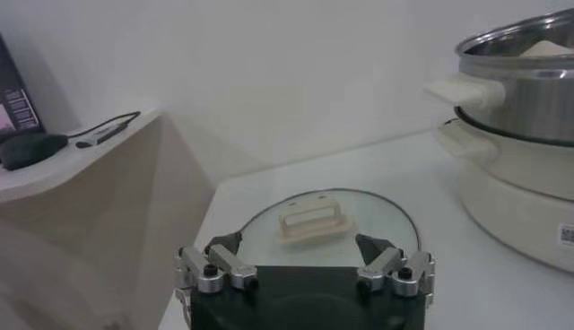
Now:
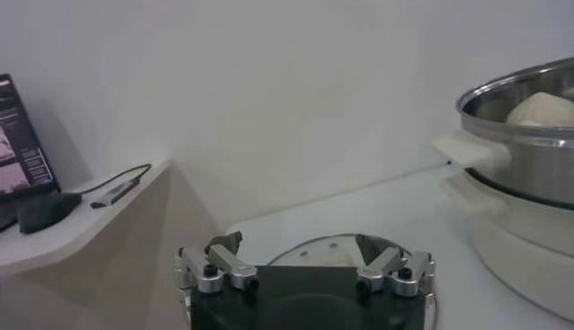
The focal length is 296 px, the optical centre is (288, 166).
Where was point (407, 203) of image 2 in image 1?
[399, 161]
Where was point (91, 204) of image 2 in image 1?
[77, 144]
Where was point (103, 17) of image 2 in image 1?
out of view
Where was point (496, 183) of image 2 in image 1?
[489, 126]
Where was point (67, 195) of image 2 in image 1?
[52, 135]
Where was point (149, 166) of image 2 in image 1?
[138, 113]
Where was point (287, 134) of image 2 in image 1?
[282, 88]
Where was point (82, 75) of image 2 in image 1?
[67, 13]
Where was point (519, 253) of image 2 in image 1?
[505, 199]
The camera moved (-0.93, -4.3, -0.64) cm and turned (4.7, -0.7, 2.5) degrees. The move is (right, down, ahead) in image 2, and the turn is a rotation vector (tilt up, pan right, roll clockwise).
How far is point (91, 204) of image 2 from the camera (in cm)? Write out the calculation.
Same point in image 1: (77, 144)
Lens distortion: small
With the camera's turn undone = (77, 144) rotated by (-4.7, 0.7, -2.5) degrees = (82, 177)
Parallax in y = 177 - 204 = -27 px
Pixels from centre = 177 - 166 = 11 px
Depth = (focal length * move down - pixels from centre * move ahead) / parallax = (296 * (-4.3) - 11 * (-0.64)) / (-27) = (-1272.8 - (-7.04)) / (-27) = -1265.76 / (-27) = 46.9 cm
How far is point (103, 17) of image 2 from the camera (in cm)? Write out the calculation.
Same point in image 1: out of view, so can't triangulate
Depth by eye ≈ 55.3 cm
